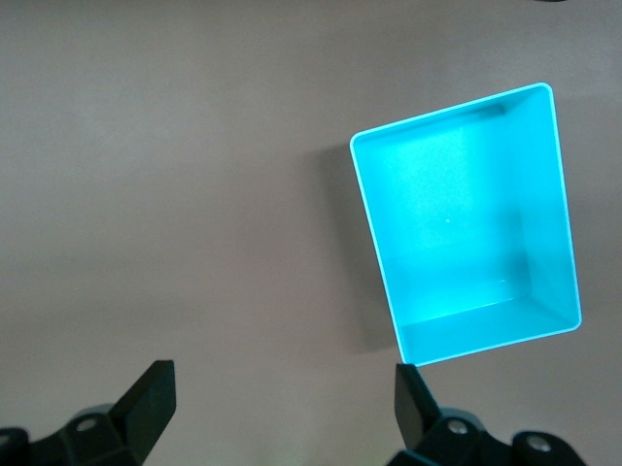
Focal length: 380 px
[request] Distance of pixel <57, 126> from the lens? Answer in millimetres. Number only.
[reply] 550
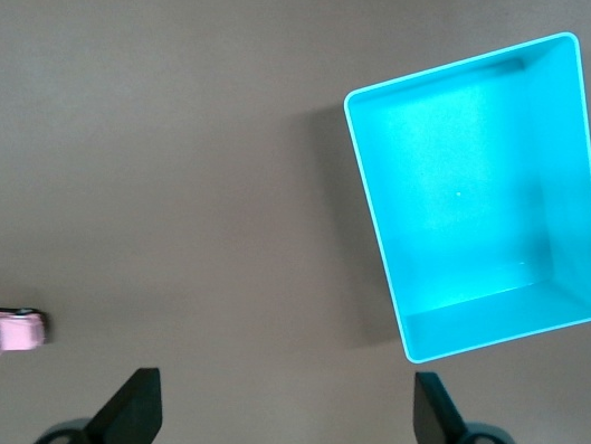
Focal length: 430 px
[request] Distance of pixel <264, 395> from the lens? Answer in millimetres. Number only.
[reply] 637
